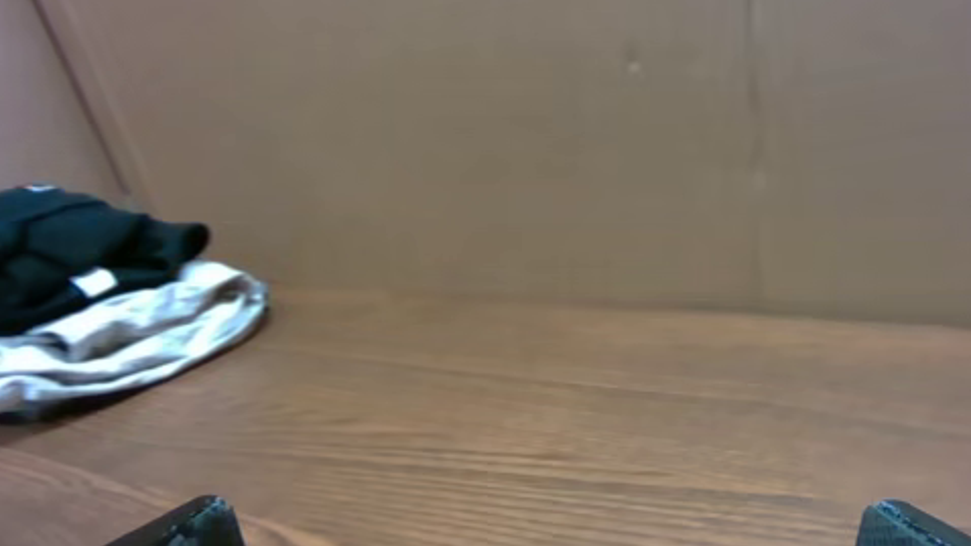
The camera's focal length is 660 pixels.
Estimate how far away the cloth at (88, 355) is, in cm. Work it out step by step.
Physical span ≈ 7.7 cm
Edge pixels: (75, 313), (101, 392)
Span in the image = sqrt((101 - 75)^2 + (392 - 313)^2) = 83 px
Distance from the camera = focal length * physical span / span in the image = 660 * 7.7 / 83 = 61.2 cm
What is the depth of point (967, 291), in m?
0.552
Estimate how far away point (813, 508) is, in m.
0.379
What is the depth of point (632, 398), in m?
0.516
